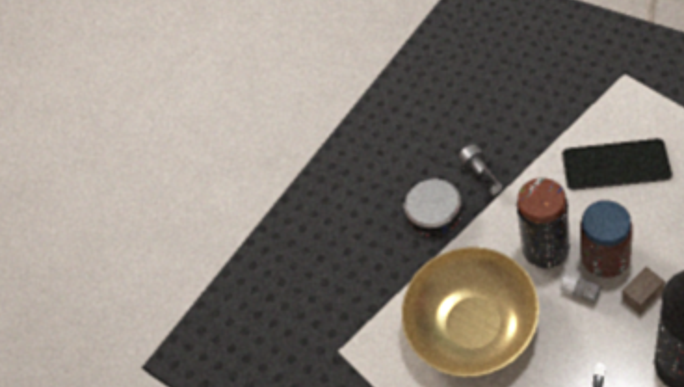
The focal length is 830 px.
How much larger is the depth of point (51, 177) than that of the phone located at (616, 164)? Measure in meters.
1.42 meters
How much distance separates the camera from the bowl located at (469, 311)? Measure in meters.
1.17 meters
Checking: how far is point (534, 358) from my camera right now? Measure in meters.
1.12 meters
